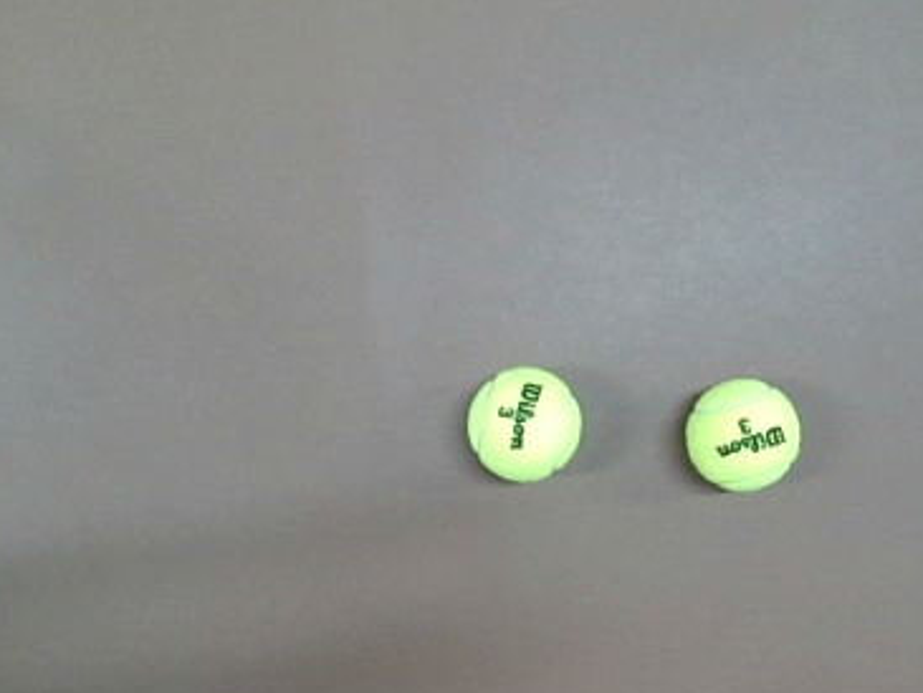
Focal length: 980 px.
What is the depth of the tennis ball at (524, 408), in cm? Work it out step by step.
Physical span: about 6.7 cm
Endpoints: (524, 367), (524, 481)
Apparent span = 481 - 367 = 114 px
Depth = focal length * physical span / apparent span = 980 * 6.7 / 114 = 57.6 cm
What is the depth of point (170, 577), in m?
0.637
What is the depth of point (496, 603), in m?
0.644
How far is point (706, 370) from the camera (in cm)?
62.7
